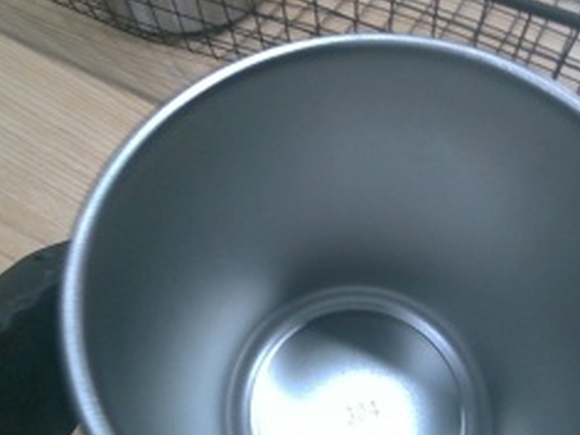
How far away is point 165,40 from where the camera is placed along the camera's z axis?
252 mm

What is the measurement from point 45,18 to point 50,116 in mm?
68

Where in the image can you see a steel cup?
(384,269)

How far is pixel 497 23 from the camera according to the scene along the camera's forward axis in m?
0.242

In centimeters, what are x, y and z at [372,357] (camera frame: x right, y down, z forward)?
(1.8, 3.1, 11.5)

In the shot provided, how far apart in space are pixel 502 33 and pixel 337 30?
0.076m

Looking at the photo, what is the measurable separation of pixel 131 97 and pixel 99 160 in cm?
3.5

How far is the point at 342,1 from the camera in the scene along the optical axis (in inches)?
10.10

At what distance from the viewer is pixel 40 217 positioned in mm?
204

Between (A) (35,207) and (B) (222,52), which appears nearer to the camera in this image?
(A) (35,207)

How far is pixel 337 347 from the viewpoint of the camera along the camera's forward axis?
0.118m

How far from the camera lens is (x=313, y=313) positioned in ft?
0.398

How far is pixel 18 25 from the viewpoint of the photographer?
0.266m

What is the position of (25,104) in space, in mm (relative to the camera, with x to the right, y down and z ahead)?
(-113, -49, 237)

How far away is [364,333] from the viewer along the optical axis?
0.119m

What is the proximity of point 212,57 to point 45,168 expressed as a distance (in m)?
0.085
